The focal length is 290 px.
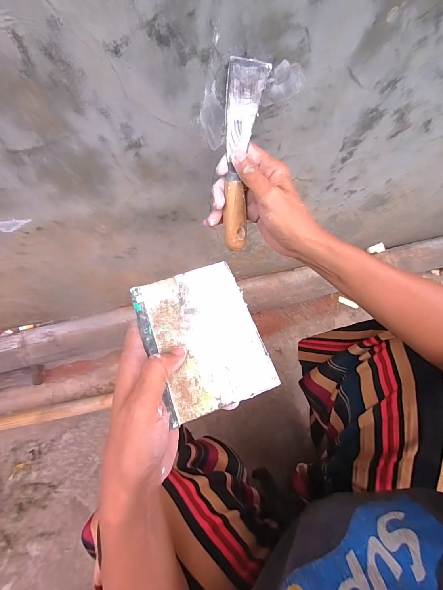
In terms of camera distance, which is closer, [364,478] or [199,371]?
[199,371]

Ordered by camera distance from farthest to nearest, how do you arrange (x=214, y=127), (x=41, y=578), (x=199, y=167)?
(x=41, y=578) > (x=199, y=167) > (x=214, y=127)

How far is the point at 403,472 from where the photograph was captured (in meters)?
0.370

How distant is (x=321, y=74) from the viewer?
0.265 metres

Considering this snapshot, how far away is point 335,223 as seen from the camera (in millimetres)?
548

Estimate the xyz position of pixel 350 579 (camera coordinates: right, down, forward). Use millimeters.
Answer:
(94, 207, 210)

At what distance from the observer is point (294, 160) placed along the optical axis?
361 millimetres

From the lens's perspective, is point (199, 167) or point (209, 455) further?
point (209, 455)

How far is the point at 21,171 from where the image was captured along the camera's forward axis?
10.72 inches

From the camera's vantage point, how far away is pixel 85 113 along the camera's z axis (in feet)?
0.788

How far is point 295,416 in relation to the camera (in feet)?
2.163

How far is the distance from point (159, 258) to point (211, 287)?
265 mm

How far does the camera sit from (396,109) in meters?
0.330

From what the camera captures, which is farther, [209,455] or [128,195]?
[209,455]

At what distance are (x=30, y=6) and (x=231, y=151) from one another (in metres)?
0.166

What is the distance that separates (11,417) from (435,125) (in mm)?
802

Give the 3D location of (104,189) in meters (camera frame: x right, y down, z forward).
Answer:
(-0.131, -0.117, 0.321)

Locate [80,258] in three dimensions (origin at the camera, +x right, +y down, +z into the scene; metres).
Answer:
(-0.209, -0.054, 0.428)

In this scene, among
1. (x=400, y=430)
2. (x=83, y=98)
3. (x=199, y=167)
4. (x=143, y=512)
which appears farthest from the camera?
(x=400, y=430)

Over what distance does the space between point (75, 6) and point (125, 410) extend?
0.838 feet

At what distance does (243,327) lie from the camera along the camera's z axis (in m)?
0.238

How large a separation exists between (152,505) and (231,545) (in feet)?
0.471

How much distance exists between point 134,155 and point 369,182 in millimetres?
363
